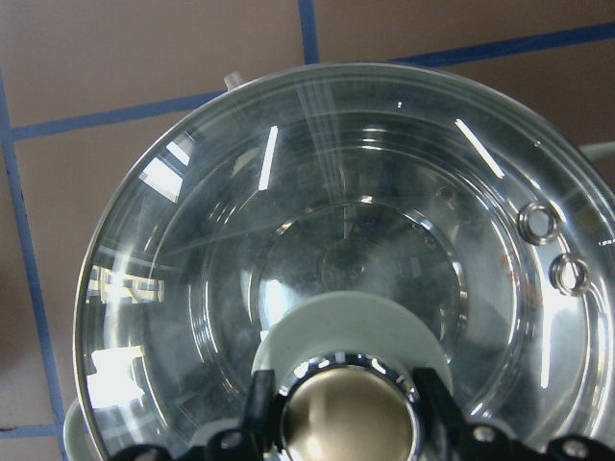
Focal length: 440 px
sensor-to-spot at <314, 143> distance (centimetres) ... 23.0
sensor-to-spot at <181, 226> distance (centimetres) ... 23.0
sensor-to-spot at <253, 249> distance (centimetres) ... 26.6
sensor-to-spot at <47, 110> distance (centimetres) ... 33.8
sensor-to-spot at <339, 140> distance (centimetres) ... 22.9
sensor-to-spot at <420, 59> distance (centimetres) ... 30.2
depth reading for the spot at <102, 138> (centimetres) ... 33.5
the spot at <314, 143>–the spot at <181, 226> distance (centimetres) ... 8.1
